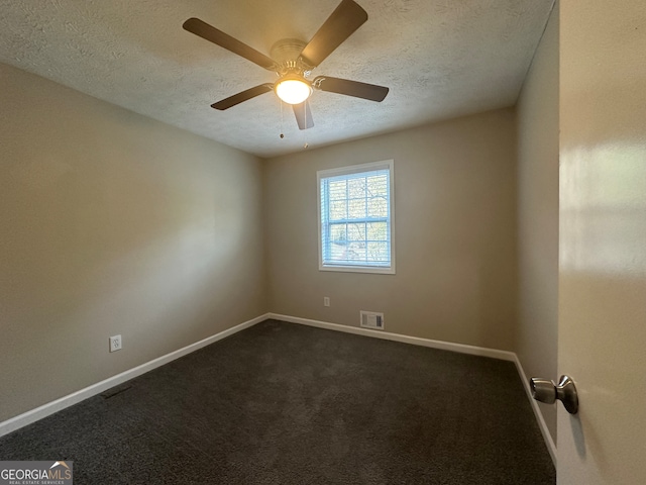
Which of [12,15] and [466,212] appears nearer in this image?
[12,15]

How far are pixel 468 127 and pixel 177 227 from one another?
316 cm

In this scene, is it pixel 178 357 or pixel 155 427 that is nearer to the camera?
pixel 155 427

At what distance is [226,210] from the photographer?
3396 mm

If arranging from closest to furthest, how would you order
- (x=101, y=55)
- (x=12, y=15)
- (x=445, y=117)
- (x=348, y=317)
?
(x=12, y=15) → (x=101, y=55) → (x=445, y=117) → (x=348, y=317)

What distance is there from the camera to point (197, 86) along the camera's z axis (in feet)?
6.72

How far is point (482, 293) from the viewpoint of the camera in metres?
2.67

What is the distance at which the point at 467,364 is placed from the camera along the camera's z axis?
2.52 metres

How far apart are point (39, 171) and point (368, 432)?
2.86 meters

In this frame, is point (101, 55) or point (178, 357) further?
point (178, 357)

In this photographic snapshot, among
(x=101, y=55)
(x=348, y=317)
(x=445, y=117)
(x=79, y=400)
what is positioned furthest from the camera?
(x=348, y=317)

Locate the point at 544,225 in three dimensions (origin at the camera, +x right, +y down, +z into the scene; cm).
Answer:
(132, -10, 160)

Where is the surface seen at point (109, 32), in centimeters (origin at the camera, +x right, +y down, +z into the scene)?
(-121, -118, 151)

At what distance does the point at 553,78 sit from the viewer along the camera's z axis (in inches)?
55.2

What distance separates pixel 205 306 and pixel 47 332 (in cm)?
134

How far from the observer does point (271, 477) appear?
1.39 m

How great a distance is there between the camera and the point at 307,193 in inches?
143

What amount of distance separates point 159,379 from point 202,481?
4.26 ft

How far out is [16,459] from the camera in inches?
59.9

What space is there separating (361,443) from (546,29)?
2606 mm

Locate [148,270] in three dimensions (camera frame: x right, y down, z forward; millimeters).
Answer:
(-1677, 267, 2580)

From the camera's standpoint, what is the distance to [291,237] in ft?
12.5

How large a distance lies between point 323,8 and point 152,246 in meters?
2.41
